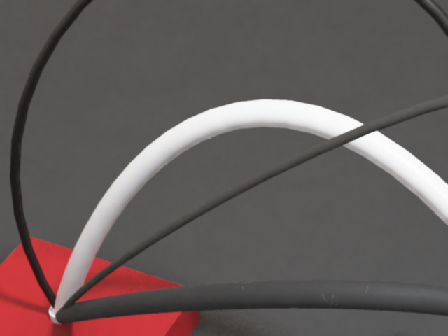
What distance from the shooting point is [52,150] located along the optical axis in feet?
2.411

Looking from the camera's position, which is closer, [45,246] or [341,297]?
[341,297]

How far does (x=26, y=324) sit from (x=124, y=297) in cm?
14.3

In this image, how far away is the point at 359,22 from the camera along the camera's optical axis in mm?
847

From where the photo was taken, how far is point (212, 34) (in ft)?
2.780

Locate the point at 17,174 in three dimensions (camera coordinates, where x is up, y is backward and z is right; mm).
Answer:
(-3, -484, -99)

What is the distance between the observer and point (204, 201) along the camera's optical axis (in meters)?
0.679

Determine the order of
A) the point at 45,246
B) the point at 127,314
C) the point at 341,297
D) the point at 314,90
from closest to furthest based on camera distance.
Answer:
the point at 341,297 → the point at 127,314 → the point at 45,246 → the point at 314,90

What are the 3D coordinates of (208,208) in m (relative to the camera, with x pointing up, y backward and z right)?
(-0.016, -0.392, -0.006)

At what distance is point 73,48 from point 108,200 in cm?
39.0

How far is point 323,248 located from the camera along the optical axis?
0.635m

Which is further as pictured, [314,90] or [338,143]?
[314,90]

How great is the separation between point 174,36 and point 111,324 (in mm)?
351

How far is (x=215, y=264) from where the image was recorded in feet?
2.069

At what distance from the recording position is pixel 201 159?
71.5 cm

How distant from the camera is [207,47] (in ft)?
2.730

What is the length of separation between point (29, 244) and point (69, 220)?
0.152 m

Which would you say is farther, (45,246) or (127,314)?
(45,246)

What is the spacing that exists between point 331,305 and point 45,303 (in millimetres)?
270

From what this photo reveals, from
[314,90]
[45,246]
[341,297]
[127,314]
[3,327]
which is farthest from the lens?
[314,90]

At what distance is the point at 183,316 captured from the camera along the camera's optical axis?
568 mm

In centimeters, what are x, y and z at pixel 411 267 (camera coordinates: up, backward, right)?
(-6.1, -61.7, 11.5)

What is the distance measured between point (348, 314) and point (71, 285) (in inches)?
6.53
